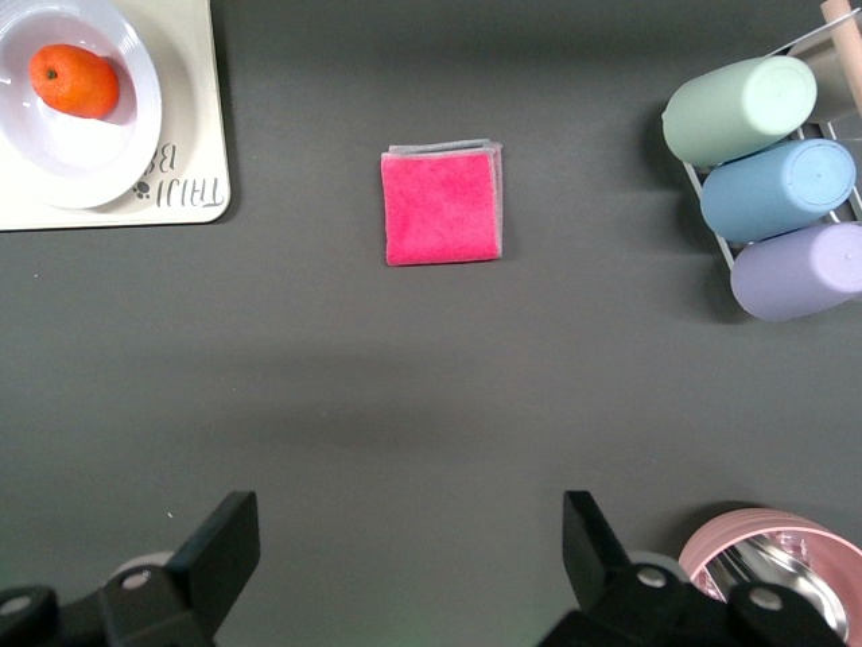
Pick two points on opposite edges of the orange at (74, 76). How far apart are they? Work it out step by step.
Actual size ≈ 6.6 cm
Edges: (63, 112), (84, 49)
Apparent size = √((84 − 63)² + (112 − 49)²) = 66 px
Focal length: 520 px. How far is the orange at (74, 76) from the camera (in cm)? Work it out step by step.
Distance = focal length × actual size ÷ apparent size = 520 × 6.6 ÷ 66 = 52.0 cm
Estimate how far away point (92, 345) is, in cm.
63.2
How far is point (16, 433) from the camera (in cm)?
66.8
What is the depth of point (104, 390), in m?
0.642
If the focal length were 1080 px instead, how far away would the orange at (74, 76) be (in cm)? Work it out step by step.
Distance = focal length × actual size ÷ apparent size = 1080 × 6.6 ÷ 66 = 108.0 cm
